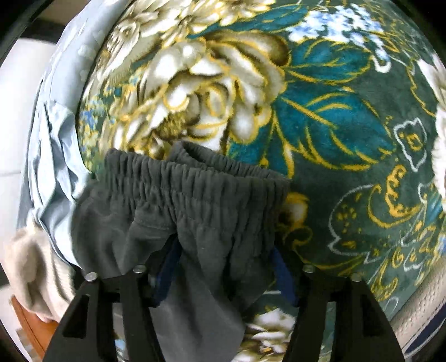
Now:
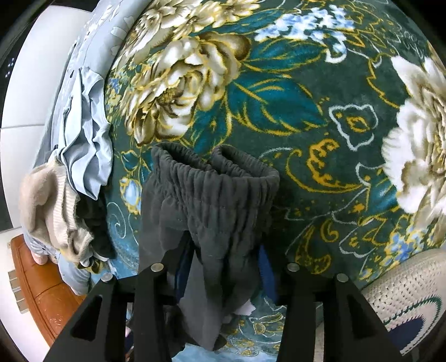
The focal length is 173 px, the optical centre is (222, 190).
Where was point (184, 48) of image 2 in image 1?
[184, 54]
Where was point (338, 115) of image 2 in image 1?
[401, 136]
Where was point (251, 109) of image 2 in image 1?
[317, 137]
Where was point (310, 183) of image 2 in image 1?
[387, 219]
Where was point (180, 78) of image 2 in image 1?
[189, 97]
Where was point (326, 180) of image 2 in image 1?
[399, 210]
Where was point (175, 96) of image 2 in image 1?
[186, 124]
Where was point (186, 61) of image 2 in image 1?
[192, 71]
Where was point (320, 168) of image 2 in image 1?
[395, 200]
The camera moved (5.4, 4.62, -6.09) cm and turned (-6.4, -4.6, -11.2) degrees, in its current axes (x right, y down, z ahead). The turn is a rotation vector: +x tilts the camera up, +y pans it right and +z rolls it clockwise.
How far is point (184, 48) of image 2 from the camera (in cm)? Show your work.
Same point in image 1: (184, 54)
Lens distortion: too large to triangulate
Estimated depth ≈ 17.5 cm
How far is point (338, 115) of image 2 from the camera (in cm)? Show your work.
Same point in image 1: (401, 136)
Lens distortion: too large to triangulate
Estimated depth ≈ 12.0 cm
